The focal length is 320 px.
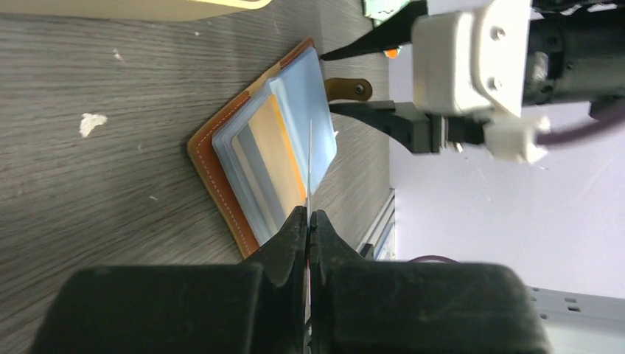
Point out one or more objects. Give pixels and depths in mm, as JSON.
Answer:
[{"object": "yellow card", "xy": [274, 158], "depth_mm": 200}, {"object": "thin pale card", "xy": [309, 165], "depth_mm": 243}]

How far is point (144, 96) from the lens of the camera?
0.415ft

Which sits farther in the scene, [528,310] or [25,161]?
[25,161]

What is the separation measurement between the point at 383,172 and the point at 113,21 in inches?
18.91

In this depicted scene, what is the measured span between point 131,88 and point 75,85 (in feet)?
0.066

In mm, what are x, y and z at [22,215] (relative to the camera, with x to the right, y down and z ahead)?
(-85, 11, 92)

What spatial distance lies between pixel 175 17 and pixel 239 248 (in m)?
0.122

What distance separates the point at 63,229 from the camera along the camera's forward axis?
10.2 centimetres

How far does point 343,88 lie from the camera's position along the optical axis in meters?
0.282

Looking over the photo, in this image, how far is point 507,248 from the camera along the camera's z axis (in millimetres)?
585

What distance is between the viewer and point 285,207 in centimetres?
21.7

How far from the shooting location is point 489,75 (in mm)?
132

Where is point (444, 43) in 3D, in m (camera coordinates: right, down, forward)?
(0.055, -0.056, 0.131)

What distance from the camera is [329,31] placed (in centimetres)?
29.7

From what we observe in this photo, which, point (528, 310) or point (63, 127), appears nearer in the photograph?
point (528, 310)

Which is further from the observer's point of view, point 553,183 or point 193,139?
point 553,183

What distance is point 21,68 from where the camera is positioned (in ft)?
0.297

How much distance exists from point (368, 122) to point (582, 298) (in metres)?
0.260
